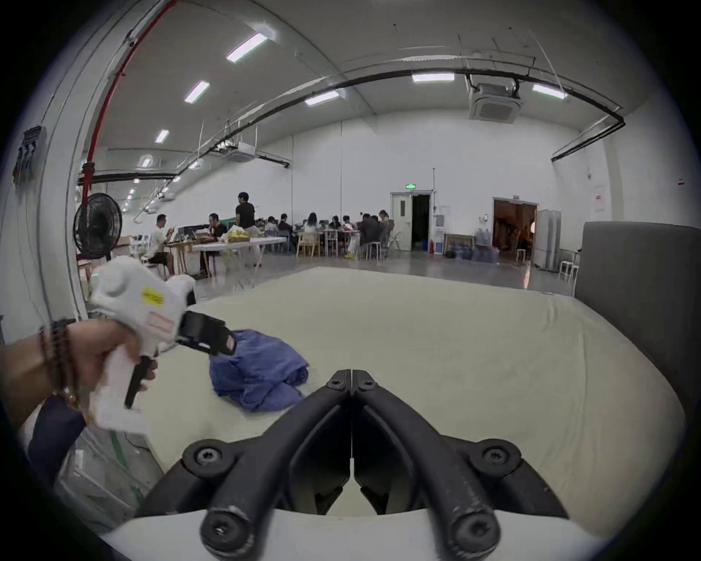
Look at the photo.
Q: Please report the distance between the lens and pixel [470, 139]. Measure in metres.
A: About 5.16m.
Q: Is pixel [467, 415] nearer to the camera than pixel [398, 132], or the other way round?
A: Pixel [467, 415].
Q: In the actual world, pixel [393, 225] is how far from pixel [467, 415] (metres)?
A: About 5.52m.
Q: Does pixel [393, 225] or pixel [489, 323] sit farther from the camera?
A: Pixel [393, 225].
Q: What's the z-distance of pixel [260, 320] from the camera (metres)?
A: About 0.70m.
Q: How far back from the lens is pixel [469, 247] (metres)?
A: About 5.64m.
